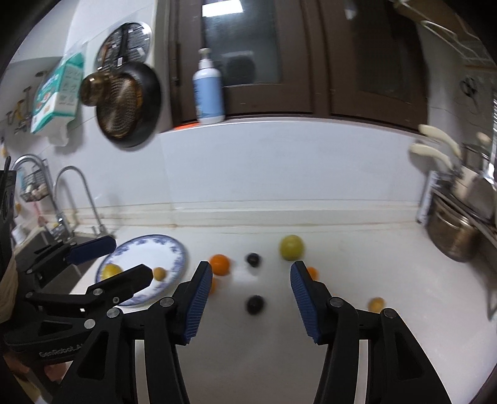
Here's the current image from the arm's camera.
The dark fruit at column 255, row 305 is approximately 28 mm in width.
The small yellow fruit at column 376, row 304 has a depth from the camera of 219 mm.
